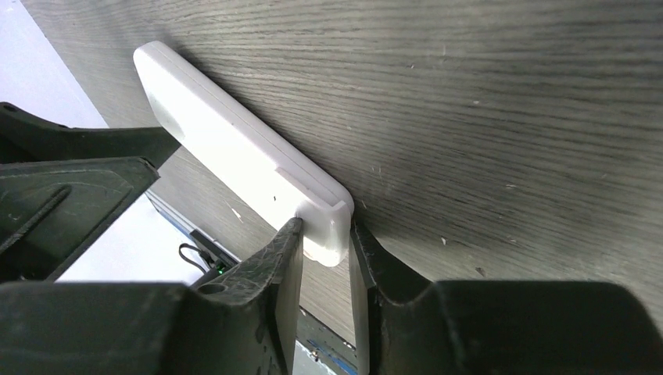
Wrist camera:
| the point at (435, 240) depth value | 11.9 cm |
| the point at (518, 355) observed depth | 3.0 cm |
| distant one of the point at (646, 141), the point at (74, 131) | The point at (74, 131) |
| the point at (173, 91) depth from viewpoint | 16.2 cm |
